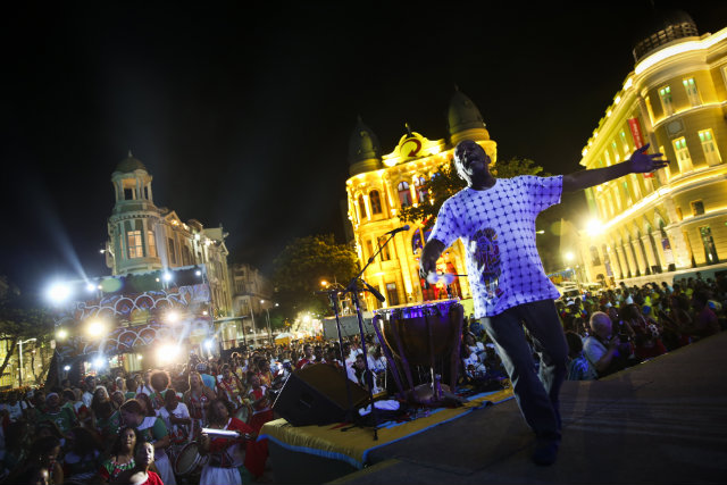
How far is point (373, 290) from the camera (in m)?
4.55
